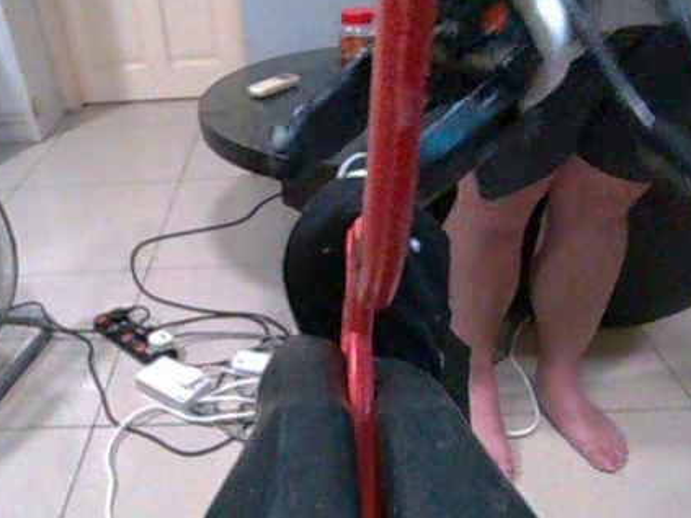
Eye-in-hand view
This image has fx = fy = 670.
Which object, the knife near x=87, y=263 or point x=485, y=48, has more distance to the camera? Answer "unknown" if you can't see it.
unknown
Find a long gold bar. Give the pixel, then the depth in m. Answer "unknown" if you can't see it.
unknown
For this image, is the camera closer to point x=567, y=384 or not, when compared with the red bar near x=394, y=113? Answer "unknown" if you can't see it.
Nope
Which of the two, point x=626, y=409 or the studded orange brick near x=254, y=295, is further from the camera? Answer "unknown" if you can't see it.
unknown
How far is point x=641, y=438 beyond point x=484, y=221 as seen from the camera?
0.150 metres
